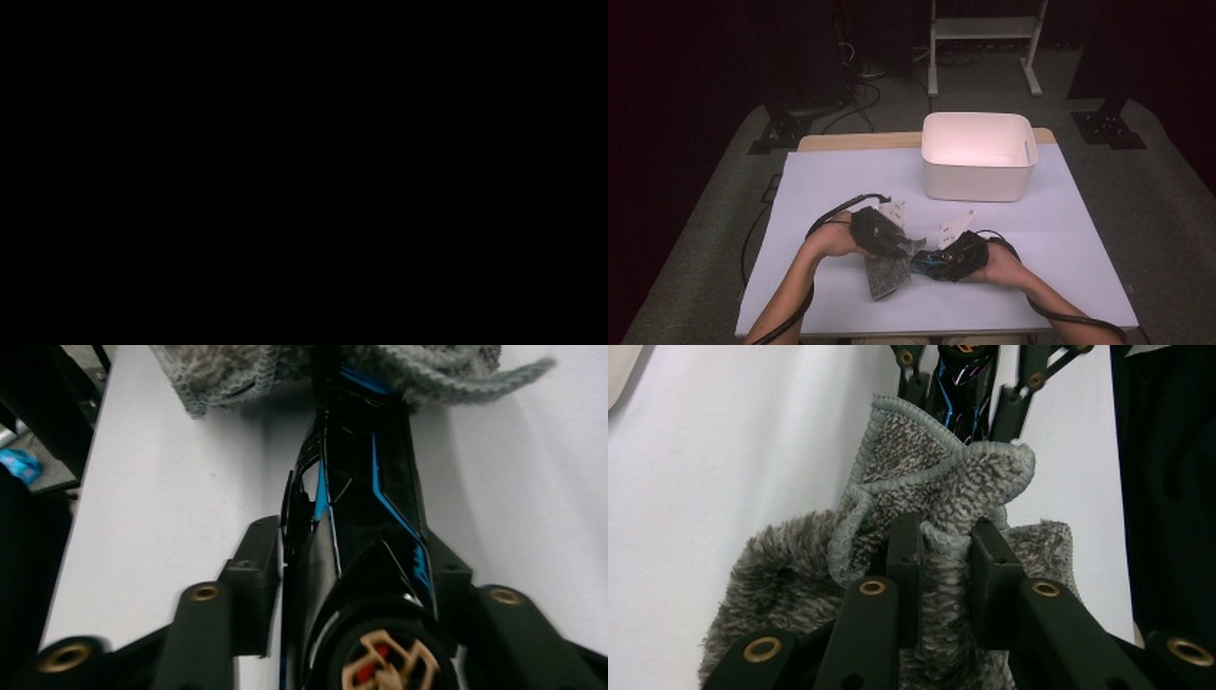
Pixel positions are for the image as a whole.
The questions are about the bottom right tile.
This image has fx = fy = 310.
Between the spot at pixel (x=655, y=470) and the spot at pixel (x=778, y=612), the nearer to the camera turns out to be the spot at pixel (x=778, y=612).
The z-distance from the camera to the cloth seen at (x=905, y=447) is 11.7 cm.
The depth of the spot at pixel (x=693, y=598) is 16.9 cm.
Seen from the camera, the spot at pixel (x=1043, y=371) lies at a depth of 13.5 cm.
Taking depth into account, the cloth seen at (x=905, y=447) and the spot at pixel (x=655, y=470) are 16.2 cm apart.
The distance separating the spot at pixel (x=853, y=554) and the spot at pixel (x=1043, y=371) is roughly 11.2 cm.
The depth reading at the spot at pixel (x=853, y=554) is 10.3 cm.
